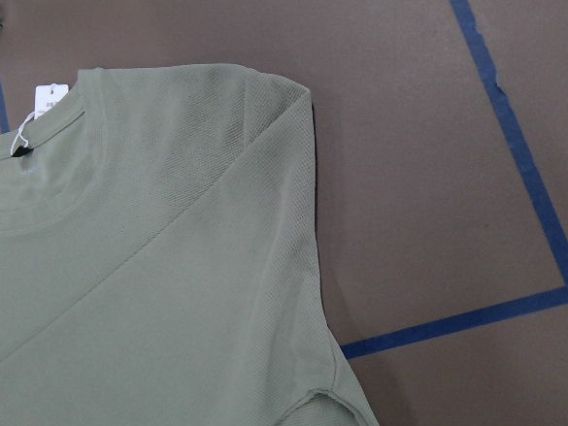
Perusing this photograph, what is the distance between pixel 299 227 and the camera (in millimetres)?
305

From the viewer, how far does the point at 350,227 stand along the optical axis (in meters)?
0.31

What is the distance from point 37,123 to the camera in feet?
1.35

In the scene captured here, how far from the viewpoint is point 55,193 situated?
15.54 inches

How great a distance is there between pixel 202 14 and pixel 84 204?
187 mm

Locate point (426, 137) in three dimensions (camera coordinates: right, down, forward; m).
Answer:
(0.094, -0.050, 0.297)

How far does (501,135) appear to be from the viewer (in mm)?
283

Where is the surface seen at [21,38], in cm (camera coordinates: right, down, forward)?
(-25.0, -16.7, 42.6)

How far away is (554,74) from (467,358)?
183 millimetres

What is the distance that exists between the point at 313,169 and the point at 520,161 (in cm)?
13.0

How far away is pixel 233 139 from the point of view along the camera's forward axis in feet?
1.12

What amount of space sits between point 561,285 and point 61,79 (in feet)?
1.39

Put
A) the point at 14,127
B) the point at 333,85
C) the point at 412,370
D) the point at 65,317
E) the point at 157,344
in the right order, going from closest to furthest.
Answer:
the point at 412,370 → the point at 333,85 → the point at 157,344 → the point at 65,317 → the point at 14,127

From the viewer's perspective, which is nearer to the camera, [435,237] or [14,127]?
[435,237]

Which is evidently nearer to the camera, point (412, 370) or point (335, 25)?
point (412, 370)

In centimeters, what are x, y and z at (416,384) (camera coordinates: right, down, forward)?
(8.4, 11.0, 28.7)

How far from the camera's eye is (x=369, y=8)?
0.32 m

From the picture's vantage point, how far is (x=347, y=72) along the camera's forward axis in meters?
0.32

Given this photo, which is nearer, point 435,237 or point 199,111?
point 435,237

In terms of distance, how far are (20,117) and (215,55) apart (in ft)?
0.68

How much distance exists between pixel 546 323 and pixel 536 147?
0.349 feet

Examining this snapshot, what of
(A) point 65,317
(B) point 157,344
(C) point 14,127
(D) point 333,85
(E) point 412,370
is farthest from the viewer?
(C) point 14,127

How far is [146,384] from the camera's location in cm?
34.8
